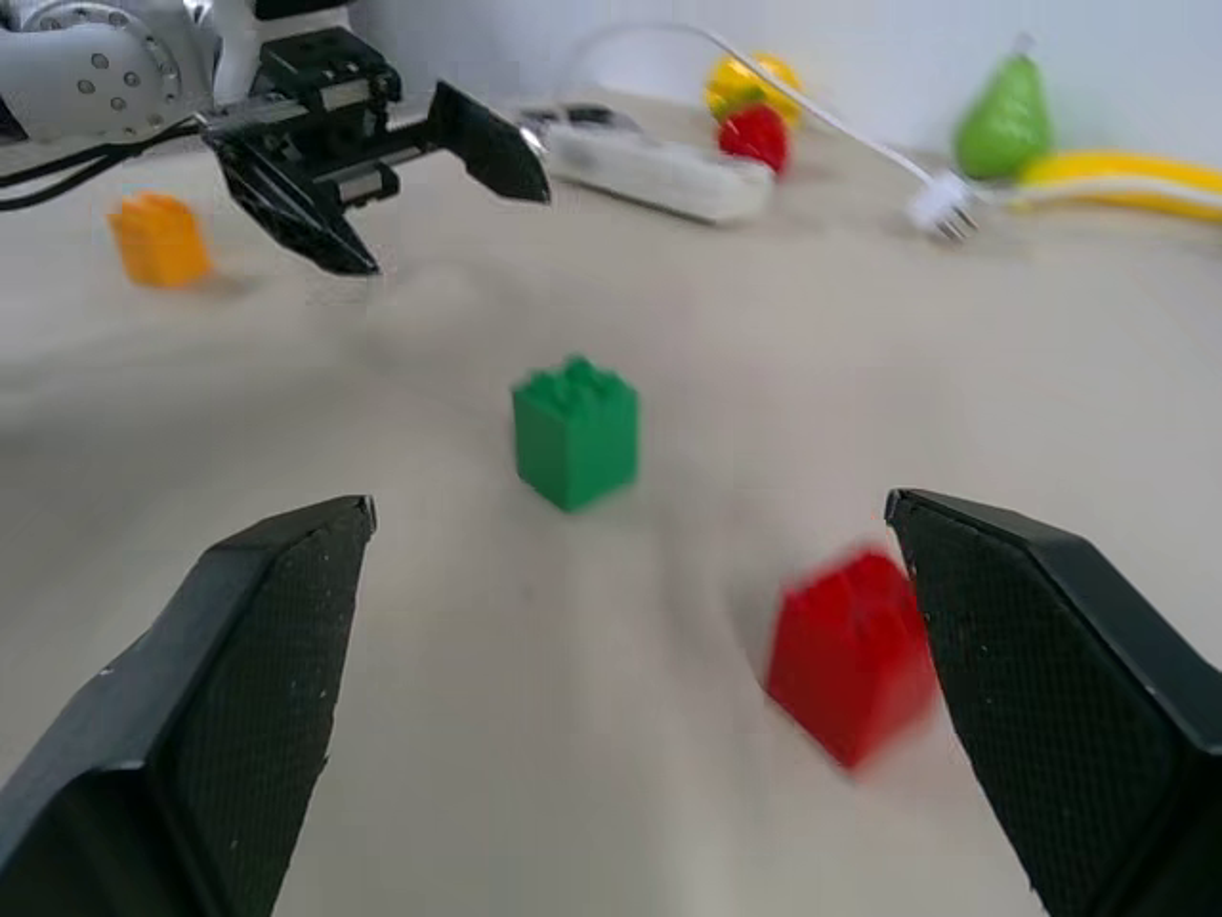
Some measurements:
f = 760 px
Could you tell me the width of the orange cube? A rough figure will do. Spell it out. Forty-five millimetres.
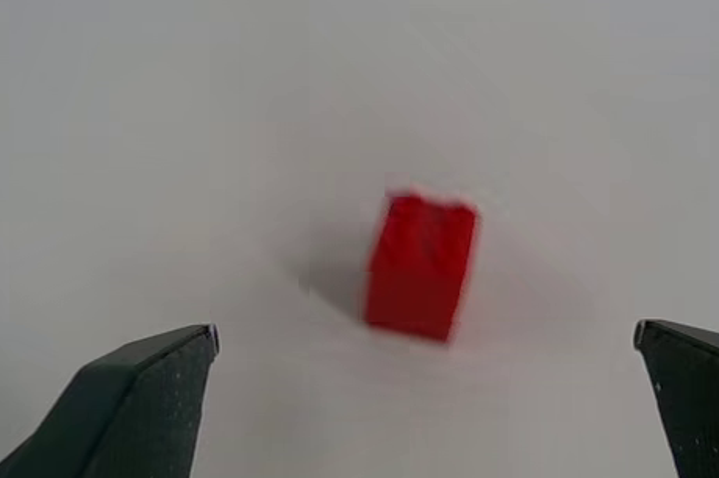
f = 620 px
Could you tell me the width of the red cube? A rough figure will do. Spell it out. Twenty-nine millimetres.
